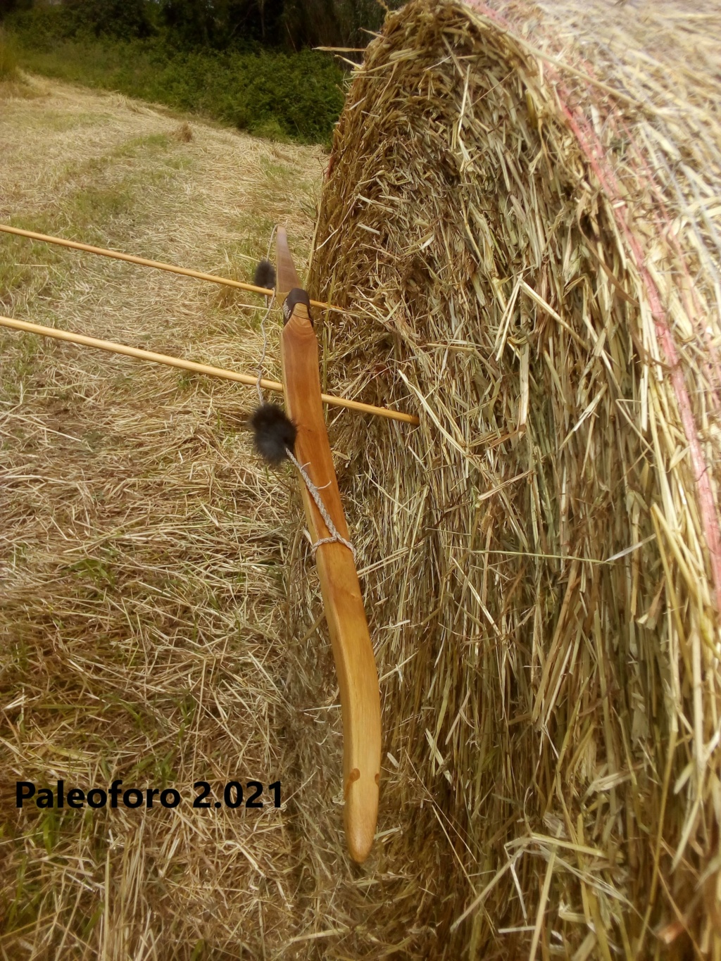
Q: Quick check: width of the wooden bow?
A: It's about 5.3 centimetres across.
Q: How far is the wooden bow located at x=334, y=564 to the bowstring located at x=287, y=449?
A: Close to 20.5 centimetres.
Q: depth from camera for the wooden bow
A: Somewhere near 103.2 centimetres.
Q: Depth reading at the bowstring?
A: It's roughly 109.4 centimetres from the lens.
